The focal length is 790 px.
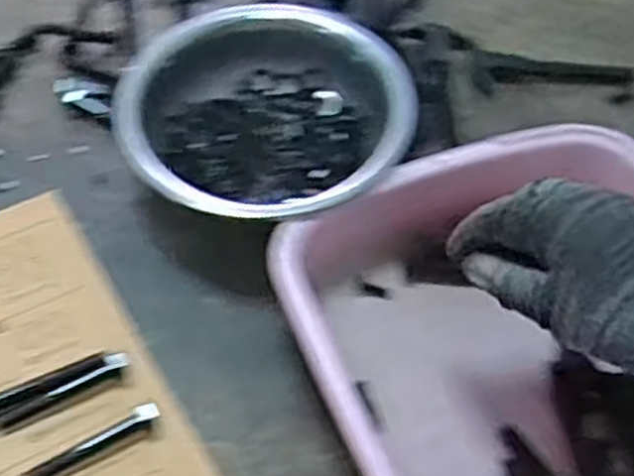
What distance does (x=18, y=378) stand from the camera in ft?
1.365

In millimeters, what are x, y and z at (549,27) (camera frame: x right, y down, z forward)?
(189, -175, 701)

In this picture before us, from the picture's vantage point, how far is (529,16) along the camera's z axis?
0.710 meters

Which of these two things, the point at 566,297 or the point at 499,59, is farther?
the point at 499,59

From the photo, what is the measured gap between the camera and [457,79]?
0.627m

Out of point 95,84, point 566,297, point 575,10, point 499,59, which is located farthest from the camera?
point 575,10

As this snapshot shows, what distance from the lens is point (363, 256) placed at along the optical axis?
0.484 metres

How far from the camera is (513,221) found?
36.5 cm

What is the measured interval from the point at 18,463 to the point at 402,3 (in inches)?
18.54

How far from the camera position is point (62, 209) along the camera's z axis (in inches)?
19.22

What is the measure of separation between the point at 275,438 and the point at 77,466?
0.109 m

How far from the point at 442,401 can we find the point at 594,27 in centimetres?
39.5

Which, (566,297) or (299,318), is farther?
(299,318)

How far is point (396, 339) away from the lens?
0.474m

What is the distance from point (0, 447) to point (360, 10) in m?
0.425

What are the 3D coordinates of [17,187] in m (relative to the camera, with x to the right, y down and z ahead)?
(-0.197, -0.033, 0.500)

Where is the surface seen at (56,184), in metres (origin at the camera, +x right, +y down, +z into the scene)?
(-0.171, -0.035, 0.502)

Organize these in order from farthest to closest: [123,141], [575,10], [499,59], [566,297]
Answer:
[575,10] → [499,59] → [123,141] → [566,297]

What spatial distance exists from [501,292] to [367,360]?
11.5cm

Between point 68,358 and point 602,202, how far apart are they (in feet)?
0.919

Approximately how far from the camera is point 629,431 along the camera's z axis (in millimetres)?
455

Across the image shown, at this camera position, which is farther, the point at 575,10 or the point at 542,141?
the point at 575,10

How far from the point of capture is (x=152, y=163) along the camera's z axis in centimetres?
46.2
